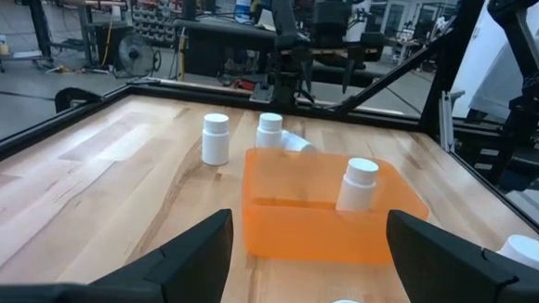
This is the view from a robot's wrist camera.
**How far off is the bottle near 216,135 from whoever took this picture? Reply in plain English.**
From where the picture was taken, the bottle near 216,135 is about 42.8 cm away.

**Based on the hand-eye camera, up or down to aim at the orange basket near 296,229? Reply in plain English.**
In this camera frame, the fingers aim at the orange basket once they move down.

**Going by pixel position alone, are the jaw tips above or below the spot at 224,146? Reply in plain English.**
In the shot, the jaw tips are below the spot at 224,146.

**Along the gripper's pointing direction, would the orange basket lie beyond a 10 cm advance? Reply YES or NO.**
YES

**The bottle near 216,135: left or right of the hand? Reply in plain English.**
To reach the bottle near 216,135, the hand has to go left.

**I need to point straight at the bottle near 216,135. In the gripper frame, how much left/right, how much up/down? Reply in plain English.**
The sideways and vertical offset from the gripper's axis to the bottle near 216,135 is 10.7 cm left and 4.4 cm down.

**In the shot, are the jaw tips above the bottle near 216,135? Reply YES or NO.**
NO.

